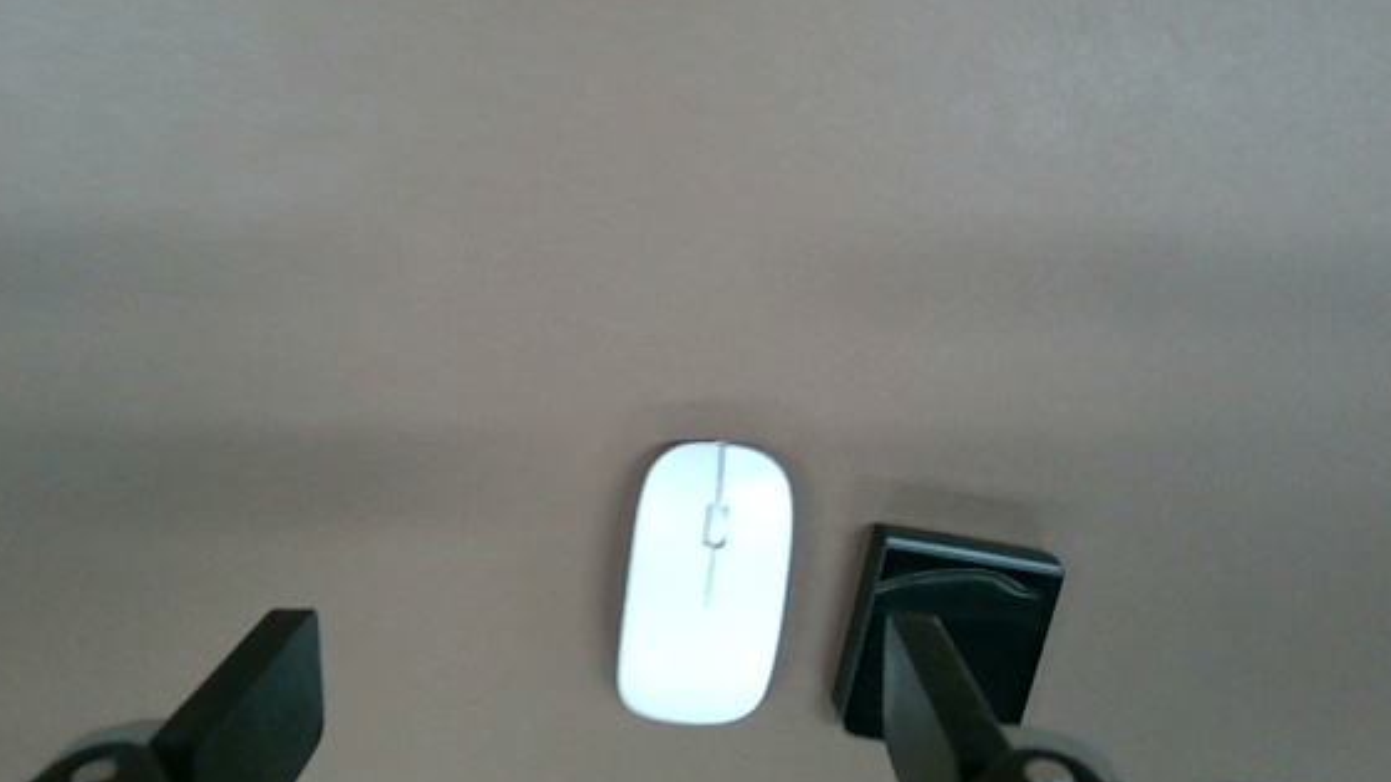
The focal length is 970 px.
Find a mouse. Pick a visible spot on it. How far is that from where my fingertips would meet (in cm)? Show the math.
Where the fingertips would meet: at (603, 667), depth ≈ 16.4 cm
Mouse: at (714, 517), depth ≈ 34.6 cm
Forward = object depth − fingertip depth = 34.6 − 16.4 = 18.2 cm
Right of the fingertips ≈ 2.8 cm
Down from the fingertips ≈ 1.5 cm
Distance = √(forward² + right² + down²) = √(18.2² + 2.8² + 1.5²) = 18.5 cm
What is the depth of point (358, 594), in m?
0.37
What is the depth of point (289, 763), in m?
0.14
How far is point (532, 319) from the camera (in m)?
0.35
